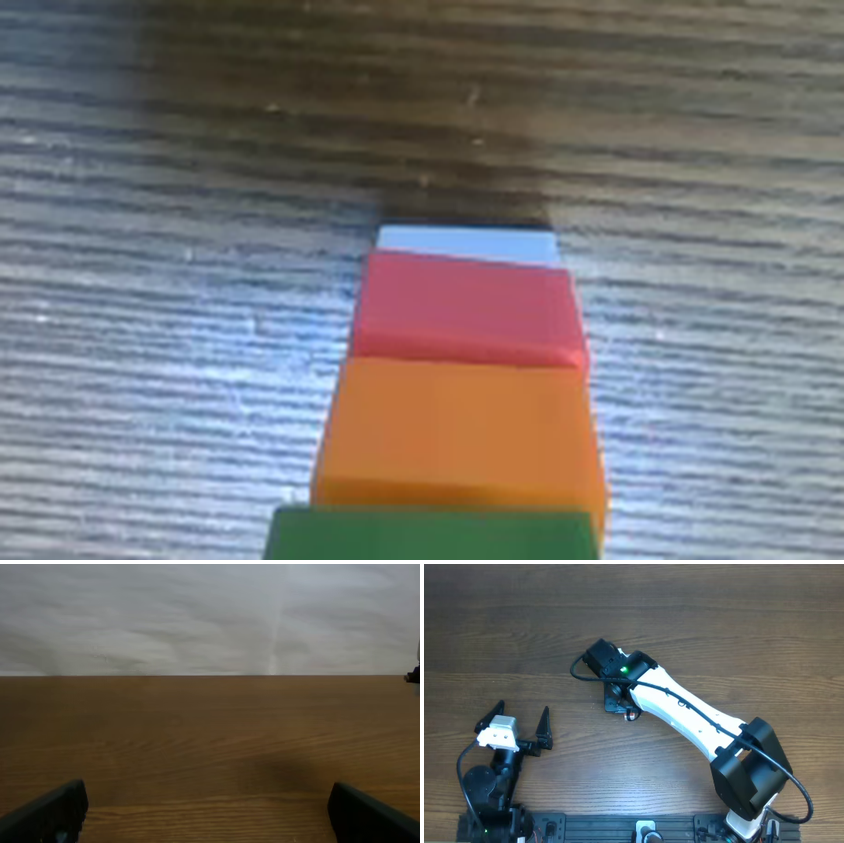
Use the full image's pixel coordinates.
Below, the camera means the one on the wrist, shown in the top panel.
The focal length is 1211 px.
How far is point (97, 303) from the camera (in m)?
0.183
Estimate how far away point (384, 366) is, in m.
0.125
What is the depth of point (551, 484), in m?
0.106
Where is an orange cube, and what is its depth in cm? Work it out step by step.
Location: (466, 443)
Opposite edges: (328, 426), (600, 452)
Size in pixels = √((600 - 328)² + (452 - 426)²) = 273 px
Actual size ≈ 2.5 cm
Distance = focal length × actual size / size in pixels = 1211 × 2.5 / 273 = 11.1 cm
